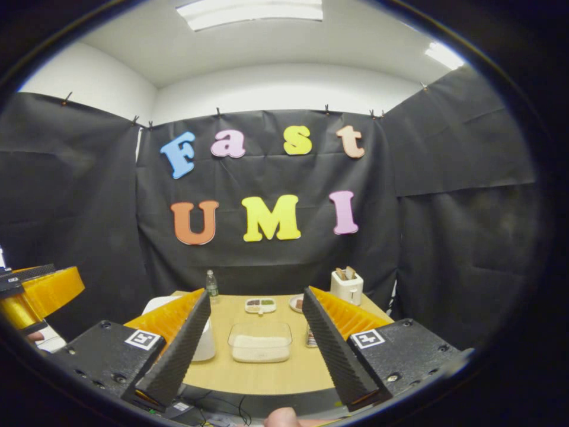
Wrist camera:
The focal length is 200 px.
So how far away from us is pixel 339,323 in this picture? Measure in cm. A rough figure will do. Around 9 cm.
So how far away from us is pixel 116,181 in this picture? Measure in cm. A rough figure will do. Around 86 cm.
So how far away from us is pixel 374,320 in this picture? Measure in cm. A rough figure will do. Around 9 cm.
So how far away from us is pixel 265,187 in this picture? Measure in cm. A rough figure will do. Around 121 cm.
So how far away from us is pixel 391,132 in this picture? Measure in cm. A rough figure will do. Around 127 cm.
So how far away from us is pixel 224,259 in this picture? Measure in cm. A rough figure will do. Around 110 cm.
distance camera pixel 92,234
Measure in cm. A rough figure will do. Around 73 cm.
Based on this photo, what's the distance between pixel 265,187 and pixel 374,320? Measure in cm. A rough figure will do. Around 116 cm.
